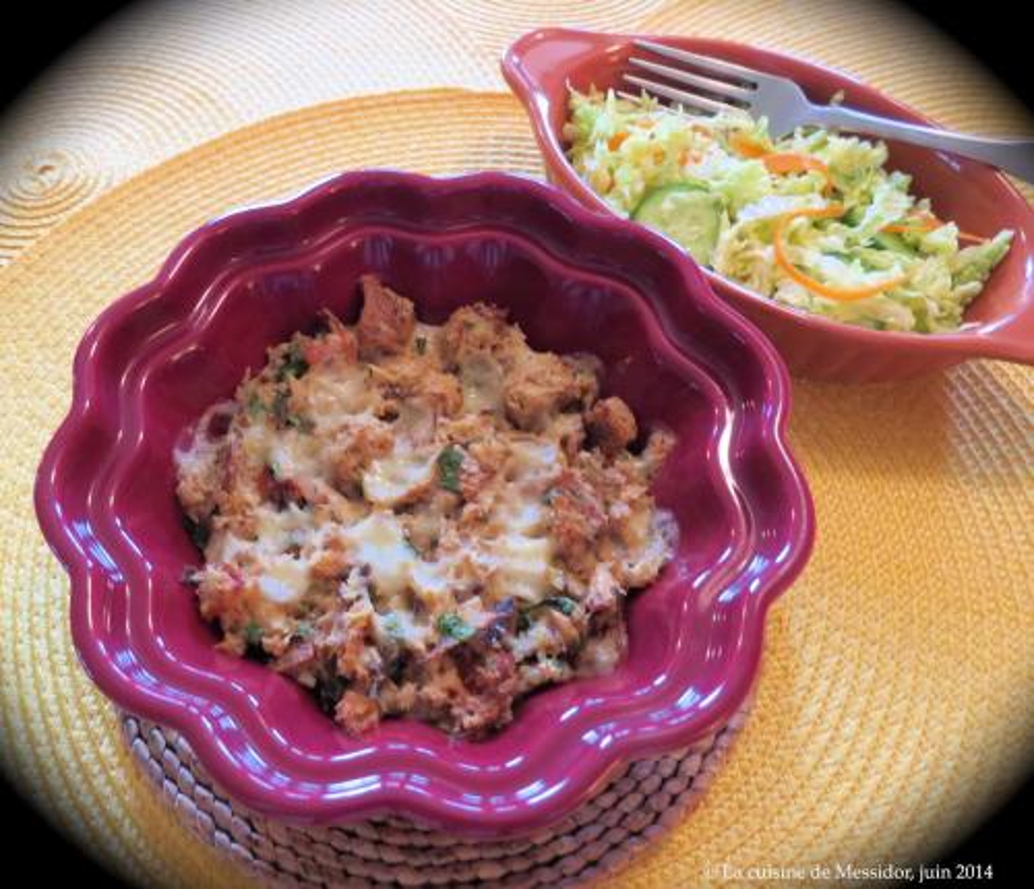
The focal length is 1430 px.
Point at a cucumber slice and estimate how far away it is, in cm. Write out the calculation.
Location: (683, 216)
Edges: (646, 195), (716, 236)
Span in pixels = √((716 - 646)² + (236 - 195)²) = 81 px
Physical span ≈ 2.7 cm
Distance = focal length · physical span / span in pixels = 1430 · 2.7 / 81 = 47.7 cm
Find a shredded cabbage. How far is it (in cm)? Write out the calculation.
Location: (772, 197)
Edges: (569, 118), (979, 292)
Span in pixels = √((979 - 569)² + (292 - 118)²) = 445 px
Physical span ≈ 15.0 cm
Distance = focal length · physical span / span in pixels = 1430 · 15.0 / 445 = 48.2 cm
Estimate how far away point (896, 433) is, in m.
0.449
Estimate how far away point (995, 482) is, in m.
0.442
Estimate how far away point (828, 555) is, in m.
0.421
